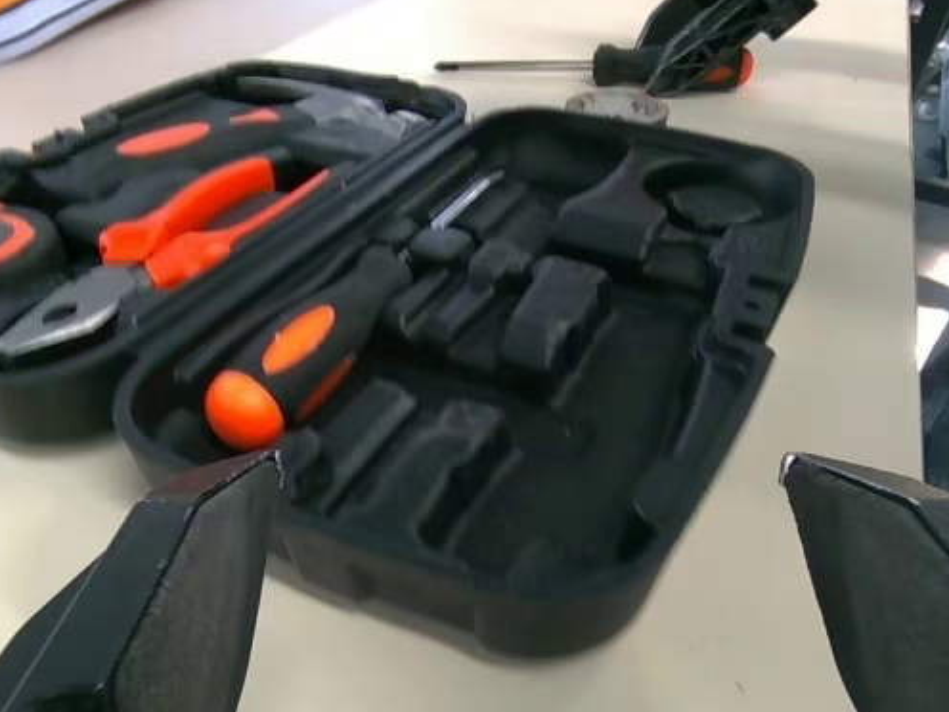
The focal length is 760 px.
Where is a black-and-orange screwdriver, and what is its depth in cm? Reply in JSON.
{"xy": [289, 368], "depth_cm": 19.6}
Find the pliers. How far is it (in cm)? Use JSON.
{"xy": [161, 249], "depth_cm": 24.0}
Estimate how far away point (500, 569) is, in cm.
16.9
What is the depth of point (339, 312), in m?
0.215
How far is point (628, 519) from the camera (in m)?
0.166
